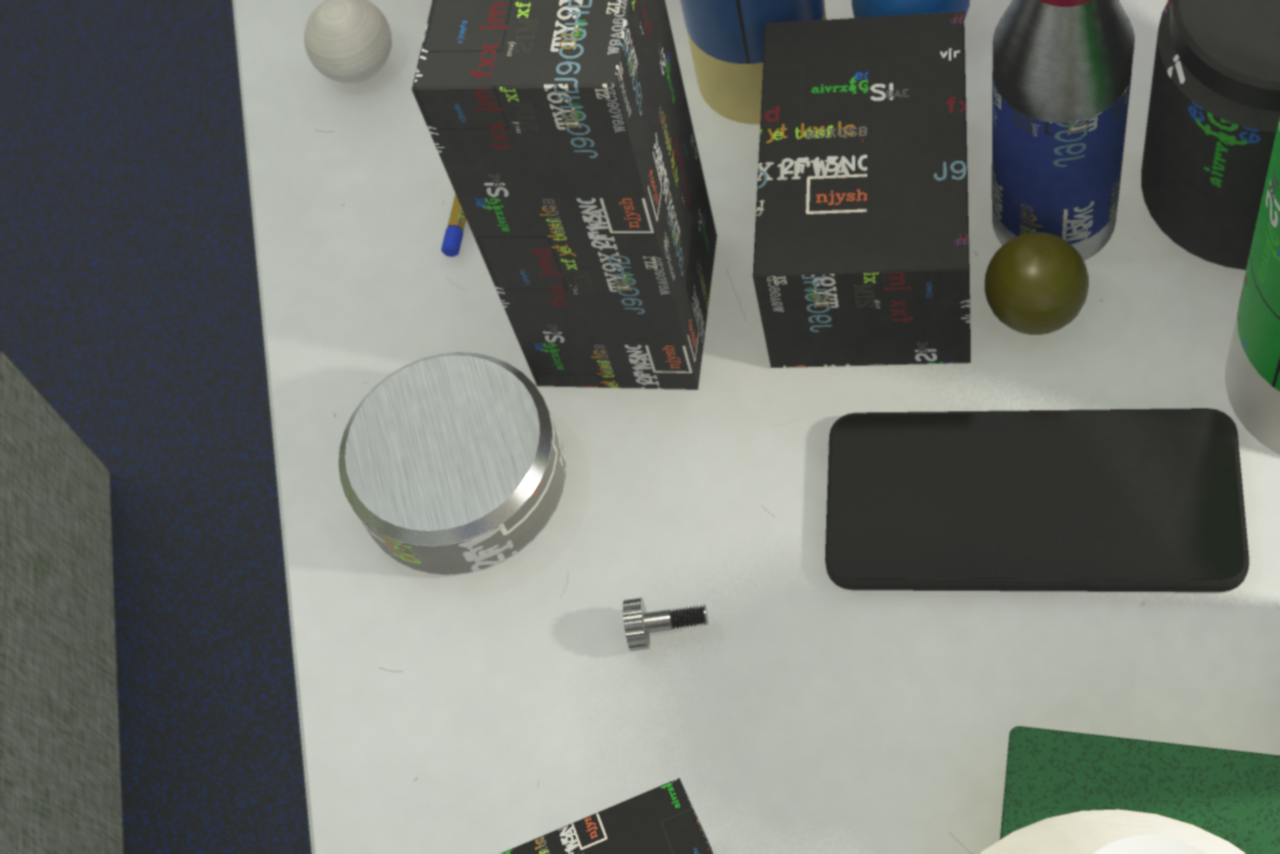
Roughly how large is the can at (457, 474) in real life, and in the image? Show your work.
Physical size ≈ 8.8 cm
Endpoints: (404, 366), (501, 561)
Size in pixels = √((501 - 404)² + (561 - 366)²) = 218 px
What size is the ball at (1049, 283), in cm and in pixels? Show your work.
Physical size ≈ 3.9 cm
Endpoints: (985, 283), (1088, 283)
Size in pixels = 1088 - 985 = 103 px
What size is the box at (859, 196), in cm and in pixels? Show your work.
Physical size ≈ 13.8 cm
Endpoints: (856, 18), (863, 365)
Size in pixels = √((863 - 856)² + (365 - 18)²) = 347 px
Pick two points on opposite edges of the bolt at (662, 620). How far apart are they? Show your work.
Physical size ≈ 3.1 cm
Endpoints: (624, 626), (707, 614)
Size in pixels = √((707 - 624)² + (626 - 614)²) = 84 px
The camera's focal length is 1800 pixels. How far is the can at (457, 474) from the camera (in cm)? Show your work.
Distance = focal length × physical size / size in pixels = 1800 × 8.8 / 218 = 72.7 cm
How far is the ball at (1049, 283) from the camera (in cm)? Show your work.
Distance = focal length × physical size / size in pixels = 1800 × 3.9 / 103 = 68.2 cm
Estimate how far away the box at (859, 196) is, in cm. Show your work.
Distance = focal length × physical size / size in pixels = 1800 × 13.8 / 347 = 71.6 cm
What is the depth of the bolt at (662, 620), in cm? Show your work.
Distance = focal length × physical size / size in pixels = 1800 × 3.1 / 84 = 66.4 cm
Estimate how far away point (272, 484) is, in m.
1.529
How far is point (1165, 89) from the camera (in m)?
0.658
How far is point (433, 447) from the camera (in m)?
0.691
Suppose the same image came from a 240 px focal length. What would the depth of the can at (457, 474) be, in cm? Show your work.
Distance = focal length × physical size / size in pixels = 240 × 8.8 / 218 = 9.7 cm
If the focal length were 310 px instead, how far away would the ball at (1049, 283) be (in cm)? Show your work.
Distance = focal length × physical size / size in pixels = 310 × 3.9 / 103 = 11.7 cm
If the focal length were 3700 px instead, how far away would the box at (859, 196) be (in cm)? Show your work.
Distance = focal length × physical size / size in pixels = 3700 × 13.8 / 347 = 147.1 cm
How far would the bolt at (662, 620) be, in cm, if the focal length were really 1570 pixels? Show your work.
Distance = focal length × physical size / size in pixels = 1570 × 3.1 / 84 = 57.9 cm
